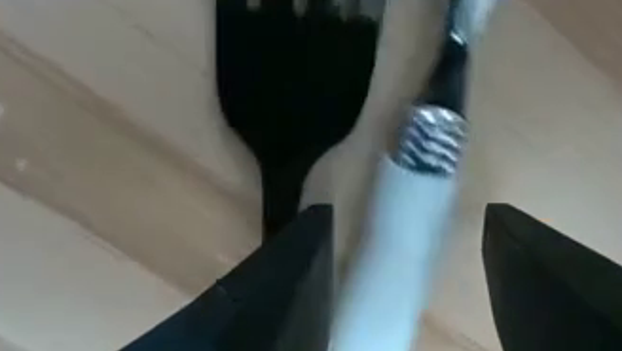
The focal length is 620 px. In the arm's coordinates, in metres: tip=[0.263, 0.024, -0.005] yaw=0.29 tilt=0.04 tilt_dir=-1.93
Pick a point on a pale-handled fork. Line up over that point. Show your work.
Pale-handled fork: at (406, 230)
Where the gripper would land: (425, 236)
Gap right in the image: about -0.003 m
Gap up in the image: about 0.001 m
Image right, in the arm's axes = (cos(yaw), sin(yaw)) = (cos(0.29), sin(0.29)) = (0.958, 0.286)
Image up, in the arm's axes = (-sin(yaw), cos(yaw)) = (-0.286, 0.958)
Move = gap right * image right + gap up * image up = -0.003 * (0.958, 0.286) + 0.001 * (-0.286, 0.958) = (-0.003, 0.000) m
Target = tip + move = (0.263, 0.024) + (-0.003, 0.000) = (0.260, 0.024) m
Distance to move = sqrt((-0.003)^2 + 0.000^2) = 0.003 m
Lined up already (within 0.02 m)? 0.003 < 0.02, so yes
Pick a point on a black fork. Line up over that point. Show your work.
Black fork: at (292, 78)
Where the gripper would land: (425, 236)
Gap right in the image: about -0.022 m
Gap up in the image: about 0.027 m
Image right, in the arm's axes = (cos(yaw), sin(yaw)) = (cos(0.29), sin(0.29)) = (0.958, 0.286)
Image up, in the arm's axes = (-sin(yaw), cos(yaw)) = (-0.286, 0.958)
Move = gap right * image right + gap up * image up = -0.022 * (0.958, 0.286) + 0.027 * (-0.286, 0.958) = (-0.029, 0.020) m
Target = tip + move = (0.263, 0.024) + (-0.029, 0.020) = (0.234, 0.044) m
Distance to move = sqrt((-0.029)^2 + 0.020^2) = 0.035 m
Lined up already (within 0.02 m)? 0.035 >= 0.02, so no
